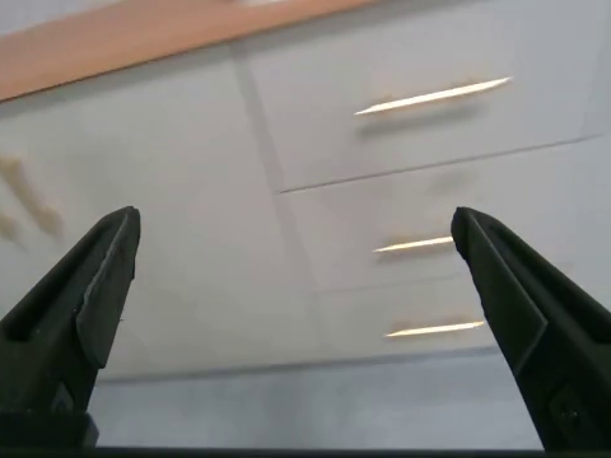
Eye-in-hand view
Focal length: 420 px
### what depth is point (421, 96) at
Looks like 51.6 cm.

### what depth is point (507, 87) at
Looks like 52.9 cm.

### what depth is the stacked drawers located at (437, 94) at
Looks like 51.4 cm.

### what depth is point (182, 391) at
Looks like 97.9 cm.

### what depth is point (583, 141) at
Looks like 58.9 cm.

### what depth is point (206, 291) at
Looks like 74.6 cm.

